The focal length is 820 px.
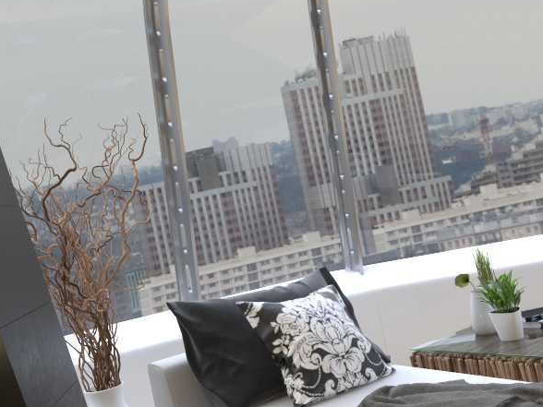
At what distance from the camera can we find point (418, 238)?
615 cm

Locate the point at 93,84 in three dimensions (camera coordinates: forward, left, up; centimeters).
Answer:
(520, 114, 77)

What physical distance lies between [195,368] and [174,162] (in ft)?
5.94

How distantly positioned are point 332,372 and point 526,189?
275cm

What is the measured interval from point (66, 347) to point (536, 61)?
371cm

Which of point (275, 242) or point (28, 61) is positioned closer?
point (28, 61)

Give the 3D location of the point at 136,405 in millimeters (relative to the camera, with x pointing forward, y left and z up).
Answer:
(5152, 853, -1274)

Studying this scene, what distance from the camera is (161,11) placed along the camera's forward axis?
5041 mm

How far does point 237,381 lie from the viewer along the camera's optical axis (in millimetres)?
3906

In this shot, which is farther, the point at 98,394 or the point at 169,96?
the point at 169,96

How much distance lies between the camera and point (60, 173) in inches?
207

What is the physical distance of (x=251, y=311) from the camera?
13.0ft

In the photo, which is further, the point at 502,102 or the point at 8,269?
the point at 502,102

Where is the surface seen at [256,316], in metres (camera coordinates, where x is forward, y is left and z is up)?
(3.94, 0.07, -0.54)

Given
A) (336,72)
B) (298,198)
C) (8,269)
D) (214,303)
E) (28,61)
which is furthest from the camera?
(298,198)

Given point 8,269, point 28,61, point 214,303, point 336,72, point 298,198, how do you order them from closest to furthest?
point 8,269, point 214,303, point 28,61, point 336,72, point 298,198

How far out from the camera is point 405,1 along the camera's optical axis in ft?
18.4

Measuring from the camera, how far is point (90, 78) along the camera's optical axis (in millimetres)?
5178

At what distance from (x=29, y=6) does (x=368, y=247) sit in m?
3.00

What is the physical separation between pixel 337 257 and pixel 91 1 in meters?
2.61

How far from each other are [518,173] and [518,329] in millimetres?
1808

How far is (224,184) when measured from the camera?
18.8ft

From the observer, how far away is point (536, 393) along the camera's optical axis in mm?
3140
